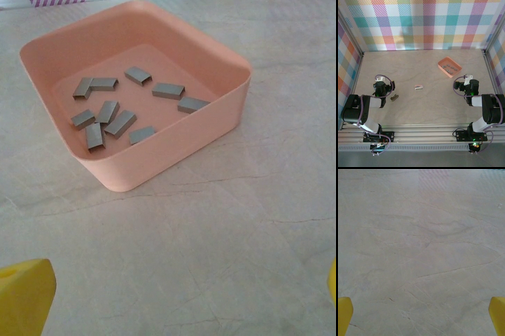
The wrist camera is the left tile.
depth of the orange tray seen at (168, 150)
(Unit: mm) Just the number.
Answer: 175
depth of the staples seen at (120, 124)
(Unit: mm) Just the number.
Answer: 226
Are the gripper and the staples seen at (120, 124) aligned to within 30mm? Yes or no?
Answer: no
